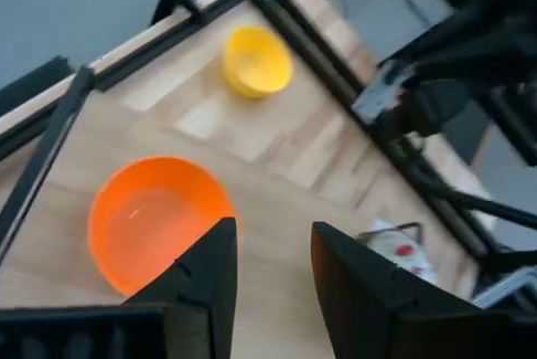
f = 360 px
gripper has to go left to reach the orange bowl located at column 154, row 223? Yes.
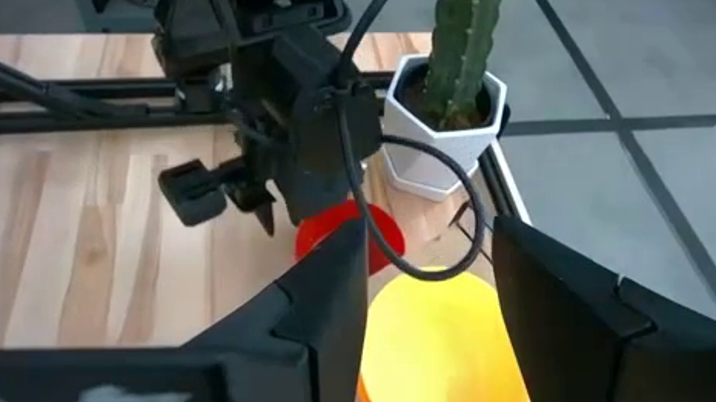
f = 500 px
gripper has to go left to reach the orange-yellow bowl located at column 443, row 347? No.
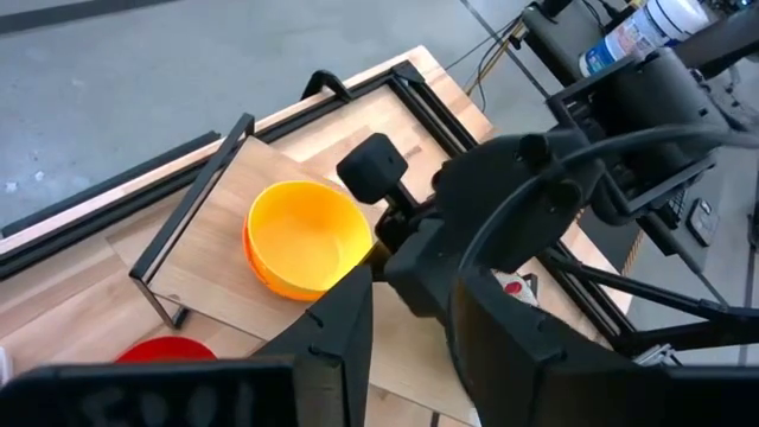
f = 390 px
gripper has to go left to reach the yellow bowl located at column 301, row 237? Yes.
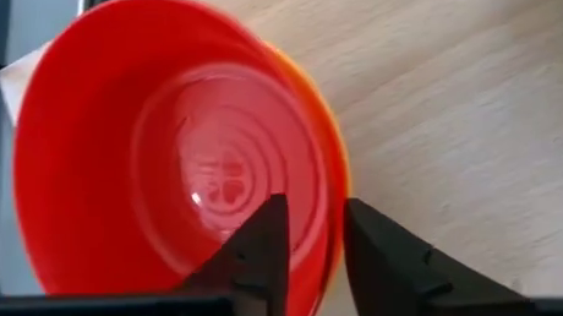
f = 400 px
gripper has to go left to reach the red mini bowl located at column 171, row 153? Yes.
